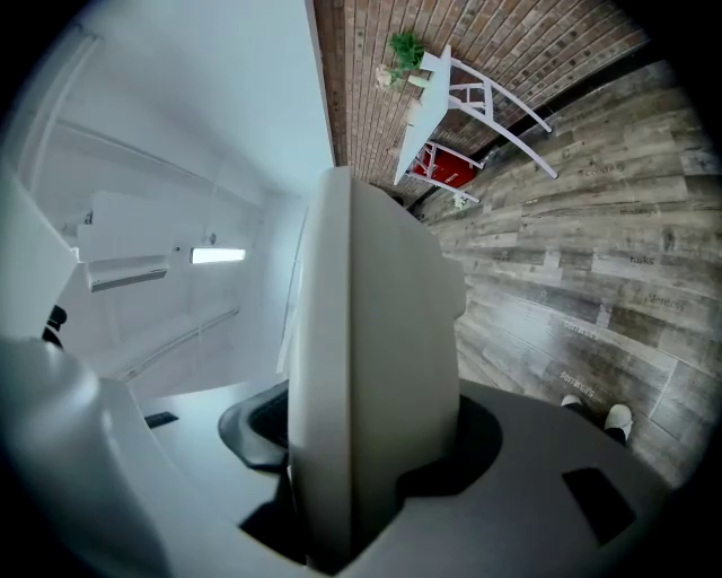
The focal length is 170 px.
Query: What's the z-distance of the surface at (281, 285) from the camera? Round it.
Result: Roughly 3.6 m.
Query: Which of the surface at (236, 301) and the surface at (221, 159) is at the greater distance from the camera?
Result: The surface at (236, 301).
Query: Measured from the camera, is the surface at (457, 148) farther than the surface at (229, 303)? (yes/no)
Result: No.
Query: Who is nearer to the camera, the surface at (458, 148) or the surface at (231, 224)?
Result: The surface at (458, 148).
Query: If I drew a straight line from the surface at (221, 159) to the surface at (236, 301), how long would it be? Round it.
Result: Roughly 3.1 m.
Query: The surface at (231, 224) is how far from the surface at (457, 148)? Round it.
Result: Roughly 3.5 m.
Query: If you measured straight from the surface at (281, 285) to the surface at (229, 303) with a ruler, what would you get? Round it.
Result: Roughly 1.4 m.
